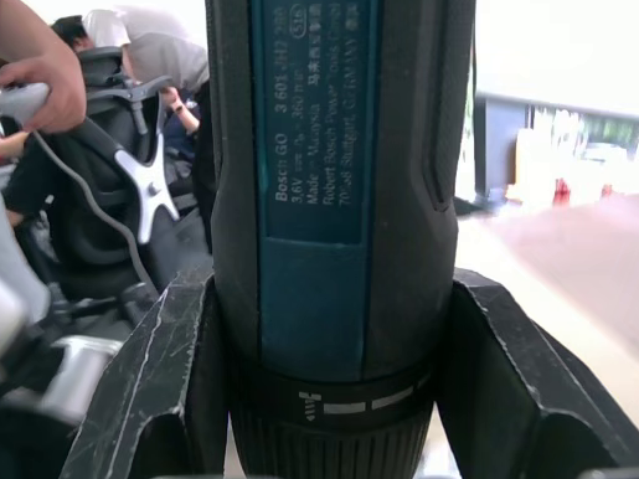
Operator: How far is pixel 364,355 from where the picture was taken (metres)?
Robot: 0.069m
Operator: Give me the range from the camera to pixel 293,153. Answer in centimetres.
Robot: 6.0cm
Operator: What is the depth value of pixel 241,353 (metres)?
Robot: 0.075m
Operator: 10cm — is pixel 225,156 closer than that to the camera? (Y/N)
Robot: Y
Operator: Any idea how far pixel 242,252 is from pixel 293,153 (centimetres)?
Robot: 1.6cm
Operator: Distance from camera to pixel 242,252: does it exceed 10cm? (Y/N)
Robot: N
